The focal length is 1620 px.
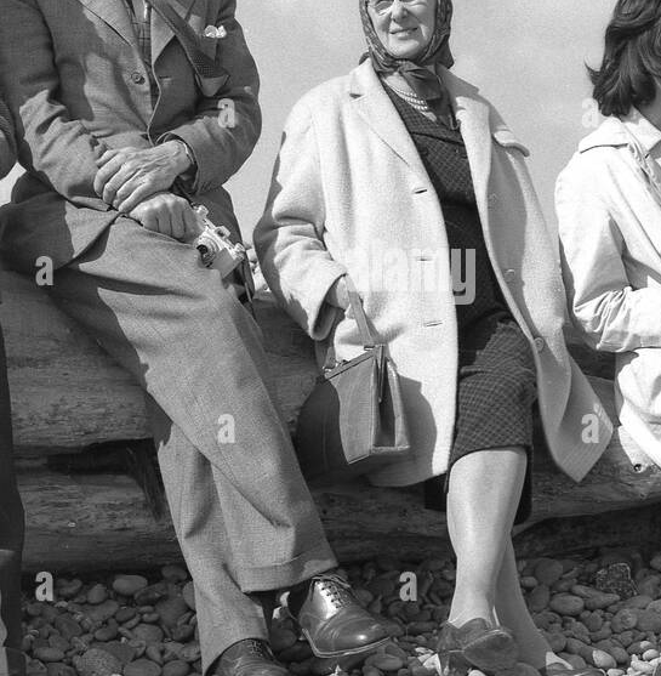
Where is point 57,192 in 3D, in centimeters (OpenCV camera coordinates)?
(-90, -48, 536)

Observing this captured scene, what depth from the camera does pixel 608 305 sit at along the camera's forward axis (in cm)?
551

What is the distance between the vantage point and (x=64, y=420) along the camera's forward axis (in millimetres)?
5403

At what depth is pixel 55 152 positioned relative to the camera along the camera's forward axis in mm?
5230

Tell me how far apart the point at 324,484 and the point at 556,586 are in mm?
1034

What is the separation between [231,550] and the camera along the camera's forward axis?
4.97 meters

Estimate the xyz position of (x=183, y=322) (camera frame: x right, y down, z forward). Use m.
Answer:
(-0.45, -0.05, 5.04)

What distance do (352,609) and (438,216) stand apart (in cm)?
143

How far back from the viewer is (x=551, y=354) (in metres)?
5.41

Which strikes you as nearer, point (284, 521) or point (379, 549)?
point (284, 521)

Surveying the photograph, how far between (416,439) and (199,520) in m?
0.74

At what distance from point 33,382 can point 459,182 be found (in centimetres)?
160

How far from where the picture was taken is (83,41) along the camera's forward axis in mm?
5460

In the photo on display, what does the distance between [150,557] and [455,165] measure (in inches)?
69.1

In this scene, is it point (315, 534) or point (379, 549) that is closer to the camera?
point (315, 534)

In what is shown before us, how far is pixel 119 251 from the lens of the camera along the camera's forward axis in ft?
16.8

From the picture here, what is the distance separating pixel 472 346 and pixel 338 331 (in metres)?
0.46

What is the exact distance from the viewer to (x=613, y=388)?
5802mm

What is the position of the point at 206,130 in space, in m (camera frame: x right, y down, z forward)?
(-0.41, -0.69, 5.41)

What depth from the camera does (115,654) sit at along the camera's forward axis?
5277mm
